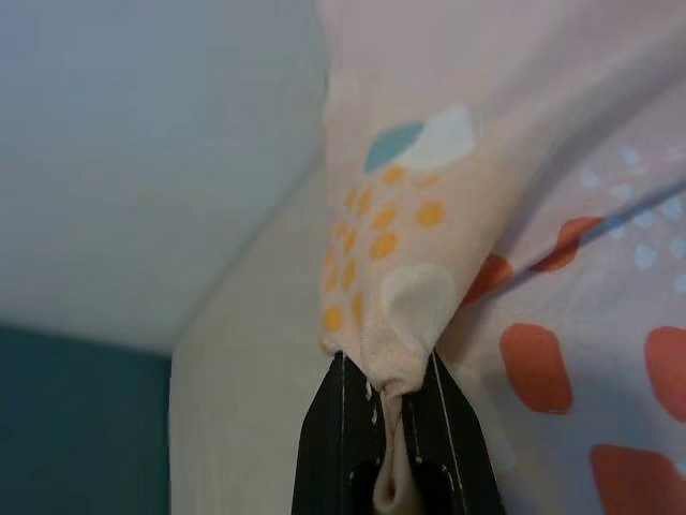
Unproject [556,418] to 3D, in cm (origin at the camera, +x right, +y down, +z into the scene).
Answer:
(4.6, 3.6, 9.7)

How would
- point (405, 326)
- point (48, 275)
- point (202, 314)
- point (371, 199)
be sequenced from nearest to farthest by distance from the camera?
point (405, 326) < point (371, 199) < point (48, 275) < point (202, 314)

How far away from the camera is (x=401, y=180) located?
0.114m

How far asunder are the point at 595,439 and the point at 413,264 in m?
0.054

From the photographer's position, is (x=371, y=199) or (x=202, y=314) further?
(x=202, y=314)

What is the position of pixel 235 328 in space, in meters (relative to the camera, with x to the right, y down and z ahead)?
(-0.197, 0.126, 0.763)

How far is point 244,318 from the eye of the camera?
75.9cm

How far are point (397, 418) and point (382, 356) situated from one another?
1.1 cm

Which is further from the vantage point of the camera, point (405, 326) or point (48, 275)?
point (48, 275)

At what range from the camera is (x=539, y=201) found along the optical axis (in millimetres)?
111

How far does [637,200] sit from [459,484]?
87 mm

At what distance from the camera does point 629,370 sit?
3.82 inches

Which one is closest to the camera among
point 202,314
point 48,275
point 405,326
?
point 405,326

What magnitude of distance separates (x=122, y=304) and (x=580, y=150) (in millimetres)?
867

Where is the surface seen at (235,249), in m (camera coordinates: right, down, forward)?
(-0.212, -0.013, 0.821)

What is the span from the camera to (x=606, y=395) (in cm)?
9.6

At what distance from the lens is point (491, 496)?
6.7 centimetres

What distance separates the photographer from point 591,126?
0.114 meters

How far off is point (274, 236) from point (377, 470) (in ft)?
2.396

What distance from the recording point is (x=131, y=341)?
882 mm

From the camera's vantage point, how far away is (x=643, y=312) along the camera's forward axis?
0.102 meters

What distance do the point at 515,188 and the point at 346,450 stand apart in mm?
73

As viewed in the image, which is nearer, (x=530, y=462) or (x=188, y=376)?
(x=530, y=462)
